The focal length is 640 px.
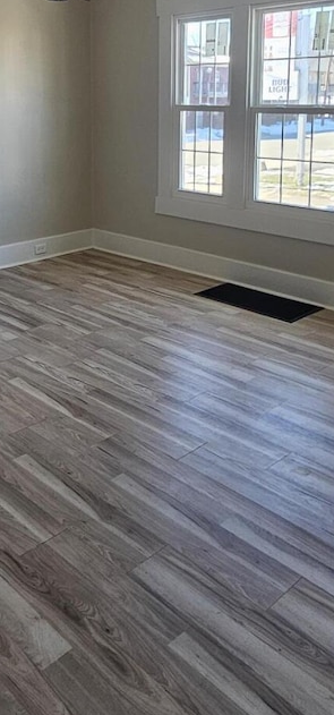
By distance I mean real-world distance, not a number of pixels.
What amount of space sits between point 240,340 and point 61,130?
280cm

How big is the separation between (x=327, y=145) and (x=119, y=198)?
2.16 m

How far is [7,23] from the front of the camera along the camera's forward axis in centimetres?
474

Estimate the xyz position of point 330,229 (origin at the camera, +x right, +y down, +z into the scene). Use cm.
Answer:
(110, -89, 438)

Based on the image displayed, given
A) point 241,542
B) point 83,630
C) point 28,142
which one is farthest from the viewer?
point 28,142

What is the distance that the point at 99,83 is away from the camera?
5.53 meters

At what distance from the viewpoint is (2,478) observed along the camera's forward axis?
263 centimetres

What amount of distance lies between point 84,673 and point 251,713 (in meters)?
0.43

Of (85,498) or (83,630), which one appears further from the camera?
(85,498)

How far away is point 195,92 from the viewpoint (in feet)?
16.0

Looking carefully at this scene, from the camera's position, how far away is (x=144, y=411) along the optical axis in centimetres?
318

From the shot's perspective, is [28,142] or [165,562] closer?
[165,562]

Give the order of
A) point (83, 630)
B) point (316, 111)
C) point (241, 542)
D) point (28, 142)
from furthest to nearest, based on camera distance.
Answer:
point (28, 142)
point (316, 111)
point (241, 542)
point (83, 630)

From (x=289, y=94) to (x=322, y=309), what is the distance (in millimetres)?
1517

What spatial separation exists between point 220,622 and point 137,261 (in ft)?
13.2

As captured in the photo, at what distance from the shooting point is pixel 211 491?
2.64m

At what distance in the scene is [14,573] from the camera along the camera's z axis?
2181 millimetres

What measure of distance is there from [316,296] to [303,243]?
1.25ft

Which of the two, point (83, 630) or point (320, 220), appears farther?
point (320, 220)

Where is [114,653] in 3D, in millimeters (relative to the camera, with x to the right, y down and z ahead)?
(-151, 763, 1941)

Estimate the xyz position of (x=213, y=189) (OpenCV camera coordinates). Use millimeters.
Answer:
(375, -1361, 5047)

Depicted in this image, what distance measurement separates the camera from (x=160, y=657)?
6.35 feet

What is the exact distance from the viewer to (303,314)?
14.7ft
